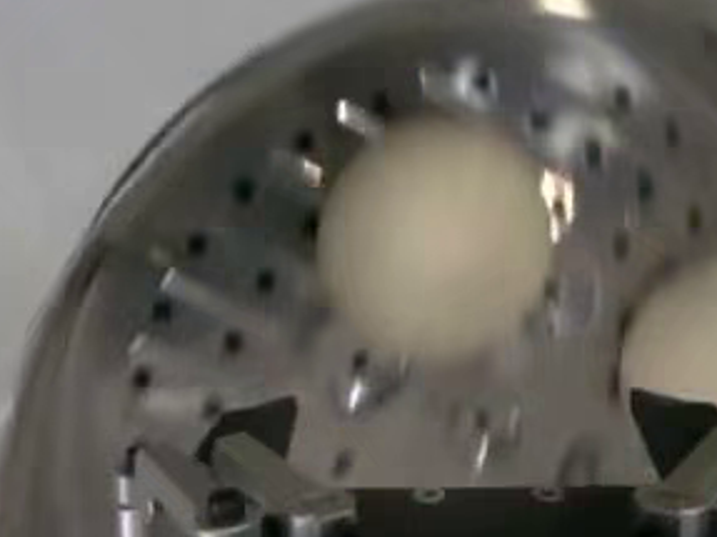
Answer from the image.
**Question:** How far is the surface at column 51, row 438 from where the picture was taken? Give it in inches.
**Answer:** 9.9 inches

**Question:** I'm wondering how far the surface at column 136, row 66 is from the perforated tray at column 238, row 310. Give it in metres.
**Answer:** 0.173 metres

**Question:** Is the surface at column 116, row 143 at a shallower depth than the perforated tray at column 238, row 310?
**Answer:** nope

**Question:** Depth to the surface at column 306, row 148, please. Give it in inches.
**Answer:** 10.5 inches

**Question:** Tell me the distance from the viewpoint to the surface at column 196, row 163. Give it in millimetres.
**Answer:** 256 millimetres

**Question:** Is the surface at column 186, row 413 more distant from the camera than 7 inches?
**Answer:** yep

